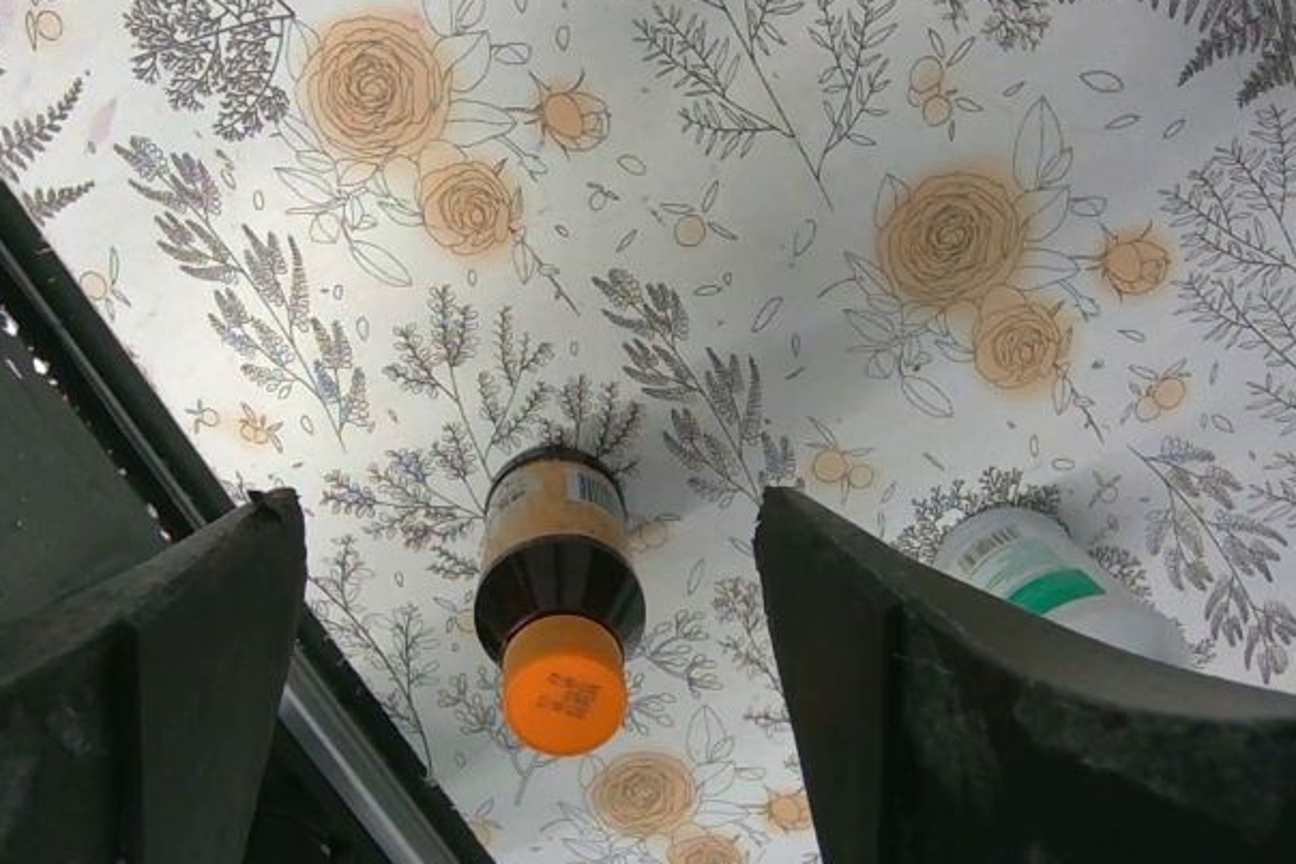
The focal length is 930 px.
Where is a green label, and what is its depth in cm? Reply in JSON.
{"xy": [1065, 586], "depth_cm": 25.4}
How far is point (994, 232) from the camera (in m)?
0.27
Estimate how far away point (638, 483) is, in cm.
29.8
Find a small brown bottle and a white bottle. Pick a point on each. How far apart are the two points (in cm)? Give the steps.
Small brown bottle: at (561, 597), depth ≈ 22.3 cm
White bottle: at (1009, 552), depth ≈ 27.8 cm
Difference in the image plane ≈ 13.7 cm
Depth difference = 27.8 - 22.3 = 5.5 cm
Straight-line distance = √(difference in the image plane² + depth difference²) = √(13.7² + 5.5²) = 14.8 cm
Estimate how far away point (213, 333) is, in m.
0.28
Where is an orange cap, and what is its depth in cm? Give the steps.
Location: (561, 661)
Edge pixels: (565, 614), (565, 755)
Size in pixels = 755 - 614 = 141 px
Real size ≈ 3.2 cm
Depth = focal length × real size / size in pixels = 930 × 3.2 / 141 = 21.1 cm
